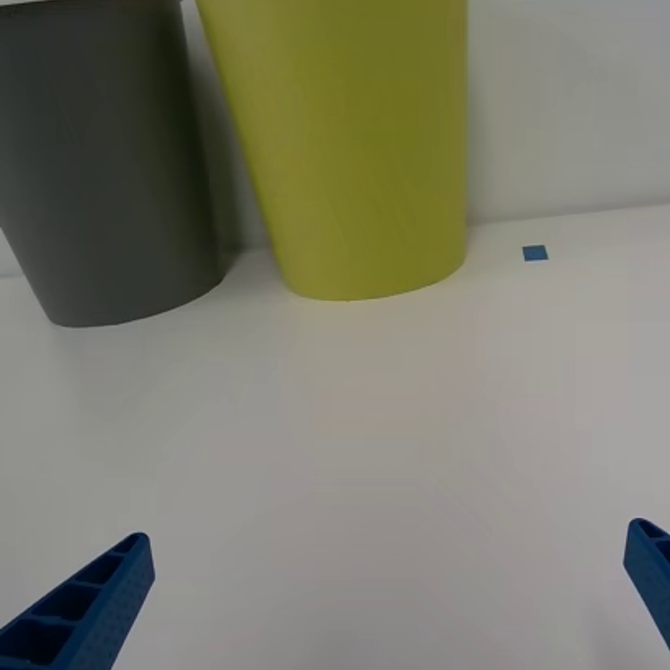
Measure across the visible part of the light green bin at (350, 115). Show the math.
Real size: about 16.9 cm
Opposite edges: (237, 131), (466, 114)
Apparent size = sqrt((466 - 237)^2 + (131 - 114)^2) = 230 px
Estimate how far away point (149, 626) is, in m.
0.231
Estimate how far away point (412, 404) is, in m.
0.347
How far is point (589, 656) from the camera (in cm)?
19.9
